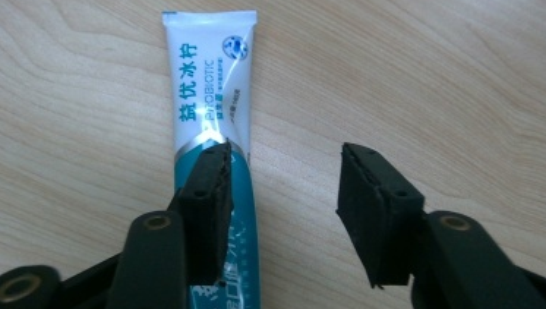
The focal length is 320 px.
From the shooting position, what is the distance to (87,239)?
0.461ft

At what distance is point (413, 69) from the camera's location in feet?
0.585

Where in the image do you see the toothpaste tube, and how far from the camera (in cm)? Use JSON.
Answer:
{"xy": [210, 112], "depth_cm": 13.6}

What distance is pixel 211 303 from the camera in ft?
0.430

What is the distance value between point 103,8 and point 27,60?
44 millimetres

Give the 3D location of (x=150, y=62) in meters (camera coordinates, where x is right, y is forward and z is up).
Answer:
(-0.061, 0.155, 0.046)

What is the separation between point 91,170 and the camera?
14.4 centimetres

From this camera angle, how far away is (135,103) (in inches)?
5.95

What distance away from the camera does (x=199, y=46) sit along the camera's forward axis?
14.4cm

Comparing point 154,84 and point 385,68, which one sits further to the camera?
point 385,68

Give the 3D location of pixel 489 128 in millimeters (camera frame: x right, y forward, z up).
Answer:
(121, 182, 15)

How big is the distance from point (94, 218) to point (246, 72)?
0.098 m

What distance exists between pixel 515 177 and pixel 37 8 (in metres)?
0.266

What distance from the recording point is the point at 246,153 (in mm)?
148

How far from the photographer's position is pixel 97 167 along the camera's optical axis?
14.5 cm

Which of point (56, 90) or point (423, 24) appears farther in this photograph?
point (423, 24)

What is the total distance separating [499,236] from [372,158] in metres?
0.137

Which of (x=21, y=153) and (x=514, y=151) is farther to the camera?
(x=514, y=151)
